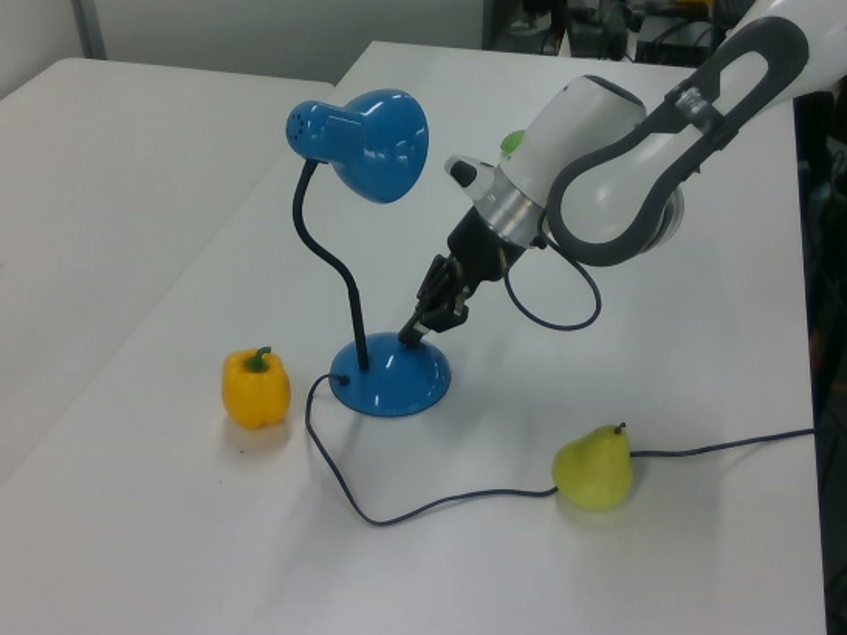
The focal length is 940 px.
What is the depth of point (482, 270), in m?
0.990
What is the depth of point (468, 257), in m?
0.988
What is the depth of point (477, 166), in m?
0.984
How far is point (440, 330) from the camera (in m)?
1.028
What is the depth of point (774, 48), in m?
0.779
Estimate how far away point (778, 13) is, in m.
0.791
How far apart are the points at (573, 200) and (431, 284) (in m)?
0.252
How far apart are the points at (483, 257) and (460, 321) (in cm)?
7.1
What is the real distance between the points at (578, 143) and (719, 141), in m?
0.151
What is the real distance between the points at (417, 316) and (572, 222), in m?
0.262
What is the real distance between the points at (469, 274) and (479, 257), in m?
0.022
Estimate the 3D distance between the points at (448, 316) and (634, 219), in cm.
24.4
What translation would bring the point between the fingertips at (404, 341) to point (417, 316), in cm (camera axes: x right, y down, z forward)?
1.3, -2.9, -2.9
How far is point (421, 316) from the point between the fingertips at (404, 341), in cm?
4.8
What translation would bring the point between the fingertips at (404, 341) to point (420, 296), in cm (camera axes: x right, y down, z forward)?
1.7, -5.1, -0.5
